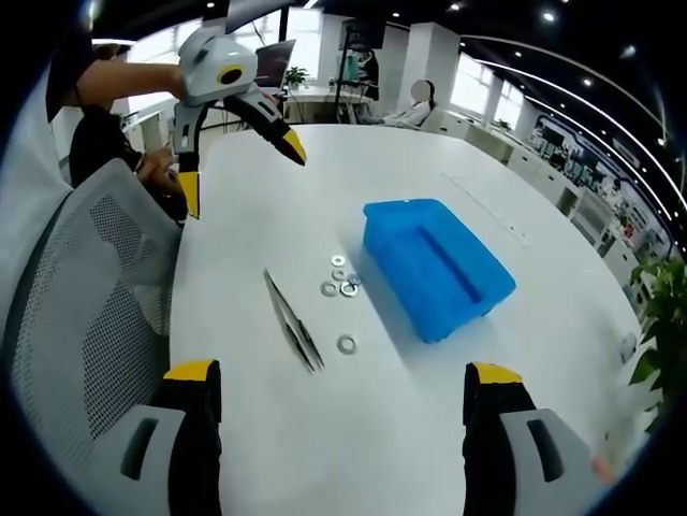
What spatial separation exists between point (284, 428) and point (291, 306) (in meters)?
0.116

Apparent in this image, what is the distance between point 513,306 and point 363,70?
245.0cm

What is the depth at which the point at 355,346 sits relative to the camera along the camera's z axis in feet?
0.640

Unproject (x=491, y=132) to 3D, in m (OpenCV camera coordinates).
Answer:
(1.955, -1.751, 2.208)

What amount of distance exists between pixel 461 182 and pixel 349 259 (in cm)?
42.7

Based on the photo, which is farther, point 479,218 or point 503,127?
point 503,127

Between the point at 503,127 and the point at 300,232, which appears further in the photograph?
the point at 503,127

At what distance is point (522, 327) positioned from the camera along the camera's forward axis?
0.222 m

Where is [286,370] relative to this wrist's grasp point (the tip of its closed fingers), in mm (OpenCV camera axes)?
(-54, 28, 46)

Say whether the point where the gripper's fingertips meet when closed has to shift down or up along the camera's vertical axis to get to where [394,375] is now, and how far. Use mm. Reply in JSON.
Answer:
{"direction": "down", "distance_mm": 37}

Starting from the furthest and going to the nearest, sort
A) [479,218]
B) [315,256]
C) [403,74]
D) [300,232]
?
[403,74], [479,218], [300,232], [315,256]

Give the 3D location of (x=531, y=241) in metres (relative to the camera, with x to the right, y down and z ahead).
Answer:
(0.408, -0.048, 0.371)

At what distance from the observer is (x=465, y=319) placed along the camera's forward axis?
0.536 feet

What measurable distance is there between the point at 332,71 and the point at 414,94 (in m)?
2.037

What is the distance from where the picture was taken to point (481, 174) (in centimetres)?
59.5

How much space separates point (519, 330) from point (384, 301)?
18.7 cm

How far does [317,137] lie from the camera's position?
60.7 centimetres

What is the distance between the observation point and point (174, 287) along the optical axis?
0.207 metres

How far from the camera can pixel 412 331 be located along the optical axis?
0.693ft

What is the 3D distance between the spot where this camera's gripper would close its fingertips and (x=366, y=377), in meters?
0.063

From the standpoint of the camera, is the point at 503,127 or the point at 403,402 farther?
the point at 503,127

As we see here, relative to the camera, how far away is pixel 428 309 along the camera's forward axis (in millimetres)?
188

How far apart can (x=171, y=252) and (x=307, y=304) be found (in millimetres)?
225

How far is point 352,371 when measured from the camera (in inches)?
7.03

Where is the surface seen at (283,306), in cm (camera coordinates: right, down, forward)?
(-6.0, 4.3, 21.5)

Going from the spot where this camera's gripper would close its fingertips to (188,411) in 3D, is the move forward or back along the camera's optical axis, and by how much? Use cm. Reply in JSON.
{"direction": "back", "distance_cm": 7.1}

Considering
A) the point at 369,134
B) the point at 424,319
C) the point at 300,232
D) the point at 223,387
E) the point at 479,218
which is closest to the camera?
the point at 223,387
